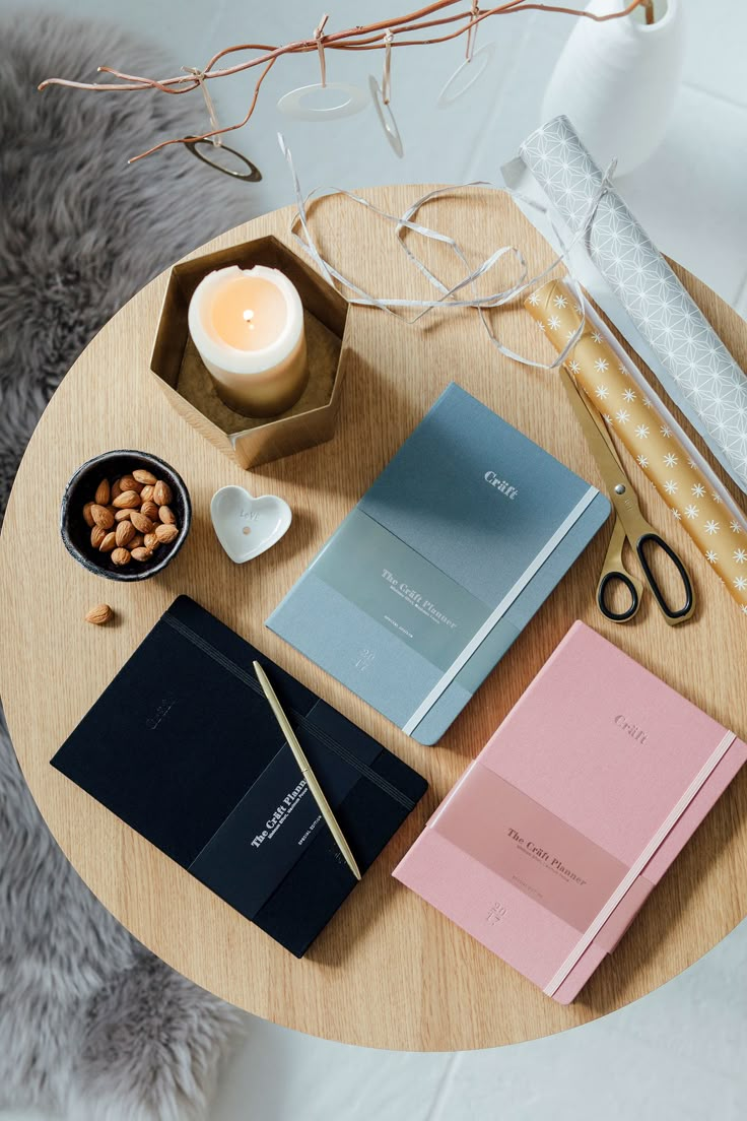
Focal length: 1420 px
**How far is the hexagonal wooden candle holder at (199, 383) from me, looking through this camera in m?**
It's about 0.916 meters away.

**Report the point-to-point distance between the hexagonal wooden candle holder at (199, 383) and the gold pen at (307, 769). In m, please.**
Somewhere around 0.262 meters.

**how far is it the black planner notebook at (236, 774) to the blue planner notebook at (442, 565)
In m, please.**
Estimated: 0.195 meters.

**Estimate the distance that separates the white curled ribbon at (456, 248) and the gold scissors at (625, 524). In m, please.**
roughly 0.222 meters

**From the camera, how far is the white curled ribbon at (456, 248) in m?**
Maybe 0.978 meters.

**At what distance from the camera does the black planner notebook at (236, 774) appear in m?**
Around 0.947 meters.

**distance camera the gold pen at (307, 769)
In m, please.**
0.938 meters or so.

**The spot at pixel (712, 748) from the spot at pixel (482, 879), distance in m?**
Around 0.174 meters, point to point.

